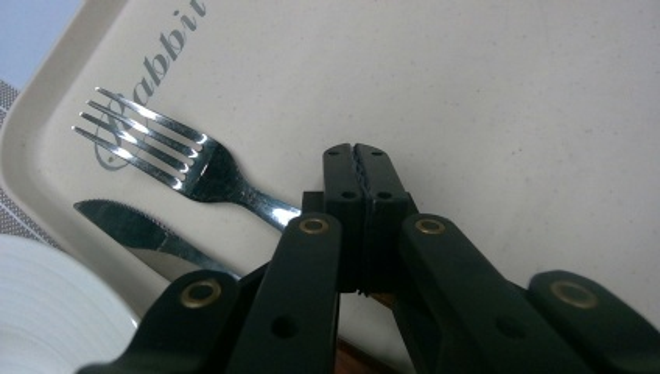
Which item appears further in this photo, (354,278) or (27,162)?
(27,162)

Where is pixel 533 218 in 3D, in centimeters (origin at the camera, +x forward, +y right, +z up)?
(9.5, 5.8, -0.9)

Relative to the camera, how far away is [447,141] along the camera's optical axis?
0.352 feet

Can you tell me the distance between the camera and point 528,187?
0.320 ft

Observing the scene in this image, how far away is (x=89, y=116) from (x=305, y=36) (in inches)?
4.20

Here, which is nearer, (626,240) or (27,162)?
(626,240)

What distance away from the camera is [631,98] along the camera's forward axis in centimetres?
9.6

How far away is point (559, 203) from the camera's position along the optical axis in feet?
0.310

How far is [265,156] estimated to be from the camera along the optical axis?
0.124 metres

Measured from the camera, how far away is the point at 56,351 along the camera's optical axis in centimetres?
10.0

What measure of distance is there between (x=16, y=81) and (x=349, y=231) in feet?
0.692

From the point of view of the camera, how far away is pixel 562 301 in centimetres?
5.6

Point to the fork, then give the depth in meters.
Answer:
(182, 159), 0.133 meters

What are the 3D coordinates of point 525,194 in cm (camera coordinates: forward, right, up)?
(9.7, 5.7, -0.2)

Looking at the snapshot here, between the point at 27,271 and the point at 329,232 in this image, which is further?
the point at 27,271

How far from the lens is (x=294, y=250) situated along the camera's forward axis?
0.220 feet

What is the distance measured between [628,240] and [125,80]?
0.195m

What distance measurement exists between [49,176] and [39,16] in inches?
4.18
